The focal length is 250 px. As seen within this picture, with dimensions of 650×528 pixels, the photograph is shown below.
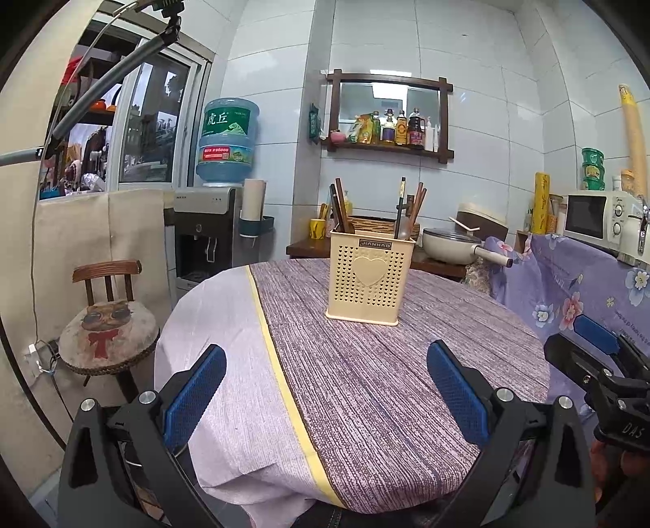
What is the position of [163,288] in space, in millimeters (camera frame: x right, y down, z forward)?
(-733, 72, 957)

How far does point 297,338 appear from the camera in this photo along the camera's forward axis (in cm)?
36.6

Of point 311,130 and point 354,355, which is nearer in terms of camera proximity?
point 354,355

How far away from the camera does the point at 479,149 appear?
3.764ft

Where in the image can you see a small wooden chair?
(108, 325)

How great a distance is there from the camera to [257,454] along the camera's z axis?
0.167m

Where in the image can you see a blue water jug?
[228,140]

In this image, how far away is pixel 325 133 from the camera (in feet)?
4.348

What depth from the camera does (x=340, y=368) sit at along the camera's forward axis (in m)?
0.303

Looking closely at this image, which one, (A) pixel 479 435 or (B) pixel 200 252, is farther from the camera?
(B) pixel 200 252

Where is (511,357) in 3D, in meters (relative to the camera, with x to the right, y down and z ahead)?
(0.311, 0.143, 0.316)

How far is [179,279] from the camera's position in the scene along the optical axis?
1.007 meters

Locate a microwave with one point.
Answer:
(601, 221)

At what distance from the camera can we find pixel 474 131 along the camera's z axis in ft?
3.689

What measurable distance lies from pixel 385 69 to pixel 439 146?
0.613 m

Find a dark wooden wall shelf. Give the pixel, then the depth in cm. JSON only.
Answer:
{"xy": [390, 147], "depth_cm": 120.8}

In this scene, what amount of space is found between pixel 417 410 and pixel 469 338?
0.734 feet

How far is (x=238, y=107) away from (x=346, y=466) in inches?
45.06

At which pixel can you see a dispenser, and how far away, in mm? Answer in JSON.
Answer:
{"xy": [203, 236], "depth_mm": 937}

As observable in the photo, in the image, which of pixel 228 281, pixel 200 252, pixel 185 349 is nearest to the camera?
pixel 185 349

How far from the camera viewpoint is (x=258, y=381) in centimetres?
26.2

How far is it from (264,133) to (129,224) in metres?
0.739
